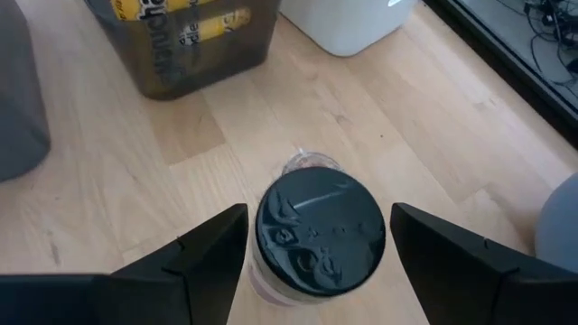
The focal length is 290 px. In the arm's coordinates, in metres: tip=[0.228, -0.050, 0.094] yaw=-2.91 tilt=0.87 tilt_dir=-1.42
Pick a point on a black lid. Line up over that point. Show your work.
Black lid: at (320, 228)
Where the gripper would land: (318, 213)
Error right in the image ≈ -0.002 m
Error up in the image ≈ -0.010 m
Image right, in the arm's axes = (cos(yaw), sin(yaw)) = (cos(-2.91), sin(-2.91)) = (-0.973, -0.230)
Image up, in the arm's axes = (-sin(yaw), cos(yaw)) = (0.230, -0.973)
Move = error right × image right + error up × image up = -0.002 × (-0.973, -0.230) + (-0.010) × (0.230, -0.973) = (0.000, 0.010) m
New position = tip + move = (0.228, -0.050) + (0.000, 0.010) = (0.228, -0.040) m
Distance to move = √(0.000² + 0.010²) = 0.010 m
Lined up to begin with (within 0.02 m)? 0.010 < 0.02, so yes
